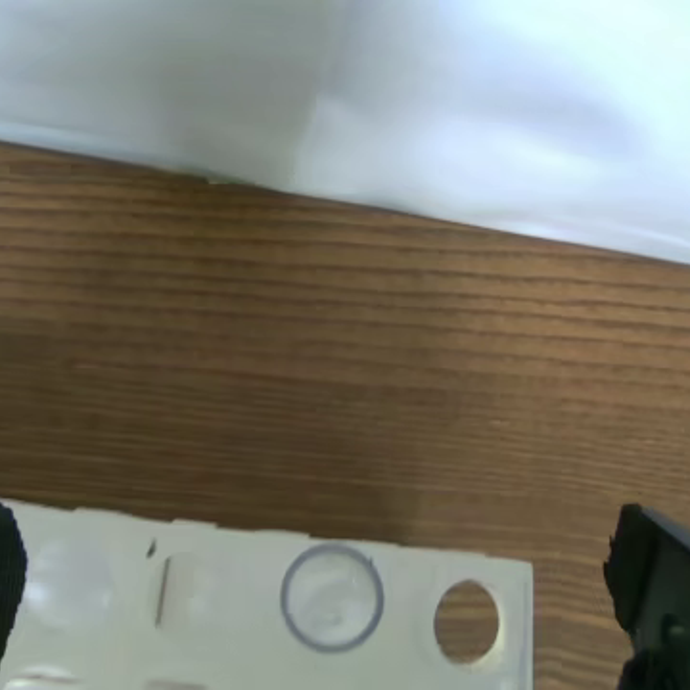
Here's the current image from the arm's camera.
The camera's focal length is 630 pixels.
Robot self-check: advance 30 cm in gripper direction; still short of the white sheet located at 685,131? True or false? False
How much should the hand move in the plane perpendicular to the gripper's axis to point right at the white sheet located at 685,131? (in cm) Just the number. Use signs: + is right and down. (12.6, -3.8)
